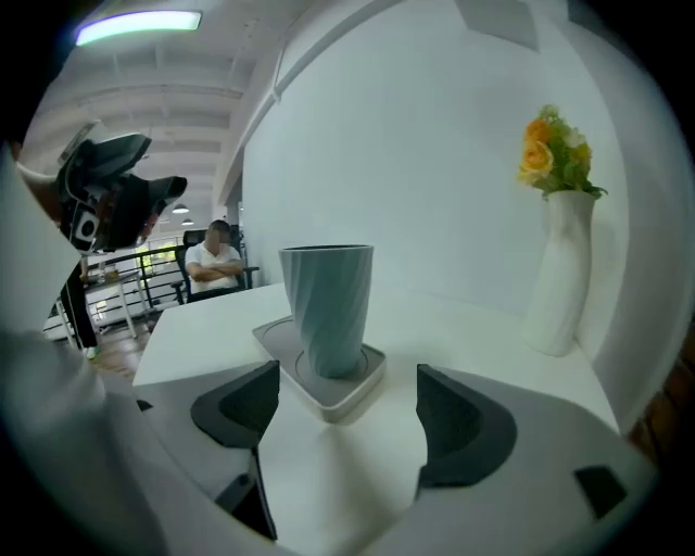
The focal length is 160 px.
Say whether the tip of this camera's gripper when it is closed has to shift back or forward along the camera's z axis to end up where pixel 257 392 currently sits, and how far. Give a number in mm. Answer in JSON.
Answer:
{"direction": "back", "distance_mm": 45}

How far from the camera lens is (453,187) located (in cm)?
33.1

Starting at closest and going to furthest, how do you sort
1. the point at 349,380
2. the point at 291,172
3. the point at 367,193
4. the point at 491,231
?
the point at 349,380 → the point at 491,231 → the point at 367,193 → the point at 291,172

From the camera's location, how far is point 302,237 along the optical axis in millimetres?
832

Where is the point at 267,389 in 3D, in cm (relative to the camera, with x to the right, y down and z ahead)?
(-4.1, 5.5, 6.9)

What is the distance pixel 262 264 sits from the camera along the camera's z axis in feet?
4.512

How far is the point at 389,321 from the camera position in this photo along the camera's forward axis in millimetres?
309

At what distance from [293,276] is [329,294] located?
0.106 ft

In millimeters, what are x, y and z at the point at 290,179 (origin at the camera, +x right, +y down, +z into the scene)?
(-333, -578, 832)

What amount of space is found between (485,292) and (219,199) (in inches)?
190.47

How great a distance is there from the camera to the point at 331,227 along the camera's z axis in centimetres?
66.2

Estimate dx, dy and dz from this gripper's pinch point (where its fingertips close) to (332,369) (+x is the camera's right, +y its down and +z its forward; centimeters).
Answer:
(-0.8, 3.4, 4.1)

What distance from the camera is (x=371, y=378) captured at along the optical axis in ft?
0.501

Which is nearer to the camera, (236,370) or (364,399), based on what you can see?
(236,370)

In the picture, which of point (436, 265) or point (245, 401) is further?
point (436, 265)

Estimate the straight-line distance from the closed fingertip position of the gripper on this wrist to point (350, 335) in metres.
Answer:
0.036

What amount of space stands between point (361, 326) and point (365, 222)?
46.3 centimetres

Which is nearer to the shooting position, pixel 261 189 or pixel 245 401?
pixel 245 401

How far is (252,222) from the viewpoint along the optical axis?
4.680 ft

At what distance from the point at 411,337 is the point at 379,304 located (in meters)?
0.146

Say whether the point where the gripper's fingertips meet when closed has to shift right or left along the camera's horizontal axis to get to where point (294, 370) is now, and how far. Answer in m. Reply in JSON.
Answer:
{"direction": "left", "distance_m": 0.050}

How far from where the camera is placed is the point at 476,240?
12.68 inches

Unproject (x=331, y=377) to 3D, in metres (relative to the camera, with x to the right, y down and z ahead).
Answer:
(-0.016, 0.098, 0.149)

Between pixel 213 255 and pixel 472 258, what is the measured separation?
148.5cm

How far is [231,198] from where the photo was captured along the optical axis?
10.247 feet

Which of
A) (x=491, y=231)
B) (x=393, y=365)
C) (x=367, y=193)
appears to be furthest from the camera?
(x=367, y=193)

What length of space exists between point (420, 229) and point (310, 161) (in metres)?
0.643
